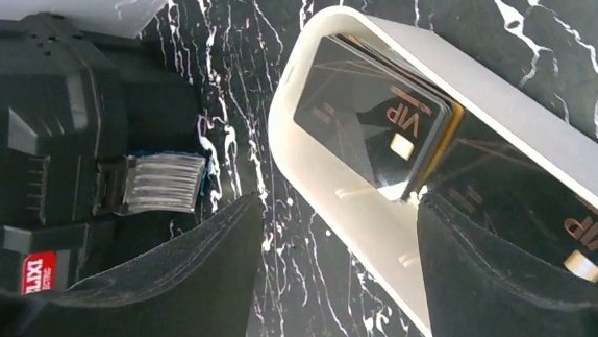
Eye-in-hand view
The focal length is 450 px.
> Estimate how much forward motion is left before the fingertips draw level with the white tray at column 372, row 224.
approx. 4.6 cm
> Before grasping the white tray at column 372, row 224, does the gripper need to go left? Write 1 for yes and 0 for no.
0
